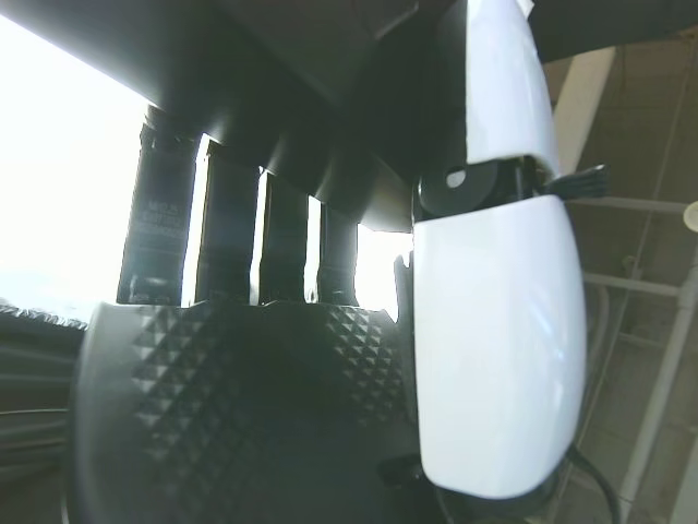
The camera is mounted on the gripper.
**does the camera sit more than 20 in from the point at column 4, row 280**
No.

